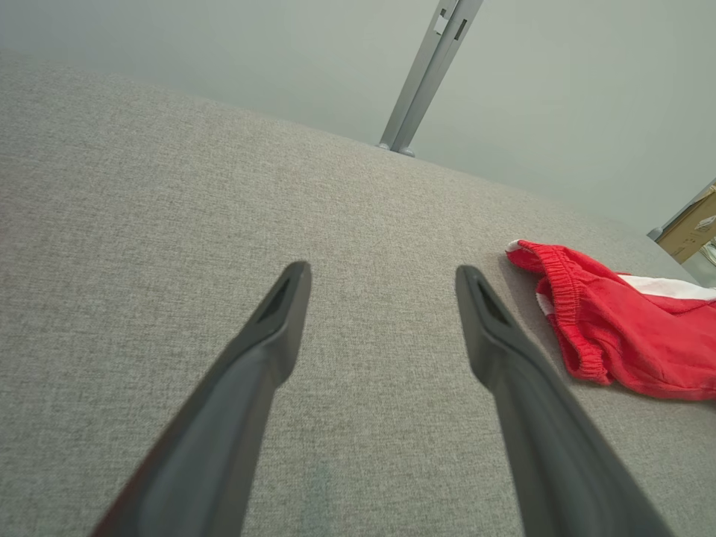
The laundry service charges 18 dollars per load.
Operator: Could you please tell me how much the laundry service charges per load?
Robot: The laundry service charges 18 dollars per load.
Operator: Work out how much farther the cardboard box @ [704, 220] lies from the camera than the garment @ [640, 344] does.
Robot: 31.0 in.
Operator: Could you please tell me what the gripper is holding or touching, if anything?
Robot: The gripper's fingers are open and are not holding anything.
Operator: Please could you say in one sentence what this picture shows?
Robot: The picture shows an open gripper above a grey textured surface with a crumpled red and white garment lying to the right.
Operator: What's the depth of pixel [40, 385] in this frame?
Robot: 5.3 in.
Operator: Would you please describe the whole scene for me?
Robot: Two dark gripper fingers reach over a grey, fabric-like surface, with a crumpled red and white piece of clothing lying on the right. A metal post stands at the far edge of the surface in front of a plain, pale background. Part of a brown cardboard box is visible at the right edge.
